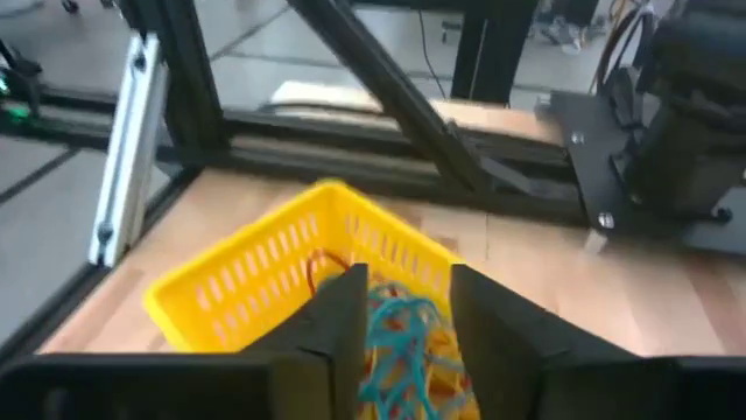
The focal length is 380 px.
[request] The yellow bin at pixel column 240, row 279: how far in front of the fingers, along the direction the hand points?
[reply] about 7.1 cm
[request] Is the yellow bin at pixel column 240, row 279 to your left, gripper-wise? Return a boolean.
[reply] true
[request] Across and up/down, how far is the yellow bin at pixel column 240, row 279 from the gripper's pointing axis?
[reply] left: 7.9 cm / down: 4.3 cm
